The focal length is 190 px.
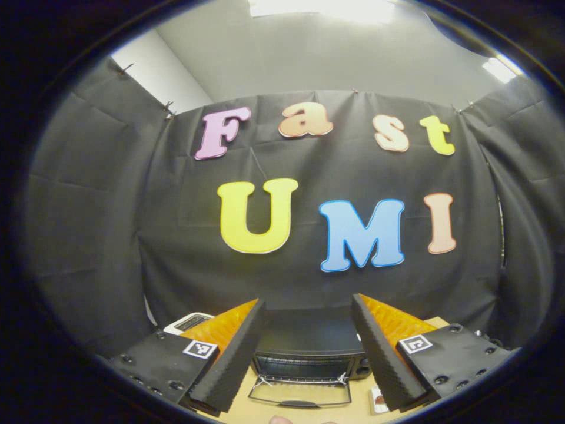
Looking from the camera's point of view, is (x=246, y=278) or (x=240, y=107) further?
(x=240, y=107)

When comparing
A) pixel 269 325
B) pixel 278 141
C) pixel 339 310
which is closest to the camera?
pixel 269 325

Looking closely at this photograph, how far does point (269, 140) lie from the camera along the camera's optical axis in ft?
2.650

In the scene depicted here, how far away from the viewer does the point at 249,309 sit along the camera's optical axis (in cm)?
13.1

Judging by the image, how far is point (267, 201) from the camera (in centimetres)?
77.6

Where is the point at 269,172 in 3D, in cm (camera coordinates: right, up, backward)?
(-5.6, 19.2, -78.7)

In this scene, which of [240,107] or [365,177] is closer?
[365,177]

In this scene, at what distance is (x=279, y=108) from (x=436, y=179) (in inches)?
34.50

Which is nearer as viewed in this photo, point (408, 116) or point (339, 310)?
point (339, 310)

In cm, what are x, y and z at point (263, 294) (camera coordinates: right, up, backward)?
(-8.7, -38.6, -71.5)

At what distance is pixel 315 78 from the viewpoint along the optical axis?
5.168 ft

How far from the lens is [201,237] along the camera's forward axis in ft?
2.596

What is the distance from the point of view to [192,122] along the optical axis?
2.979 ft

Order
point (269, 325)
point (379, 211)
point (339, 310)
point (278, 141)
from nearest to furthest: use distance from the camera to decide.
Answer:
point (269, 325) → point (339, 310) → point (379, 211) → point (278, 141)

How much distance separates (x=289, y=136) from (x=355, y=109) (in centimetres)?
38.2

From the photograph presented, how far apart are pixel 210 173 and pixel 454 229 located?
3.956 feet

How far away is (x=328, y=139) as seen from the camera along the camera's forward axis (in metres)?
0.760

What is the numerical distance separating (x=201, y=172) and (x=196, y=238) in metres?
0.356

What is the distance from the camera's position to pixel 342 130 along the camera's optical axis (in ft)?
2.478

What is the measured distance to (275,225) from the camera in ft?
2.436

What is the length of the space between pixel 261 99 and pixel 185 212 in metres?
0.771

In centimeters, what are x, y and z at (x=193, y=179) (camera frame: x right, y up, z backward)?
(-44.1, 18.0, -84.9)

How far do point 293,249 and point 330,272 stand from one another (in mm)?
182
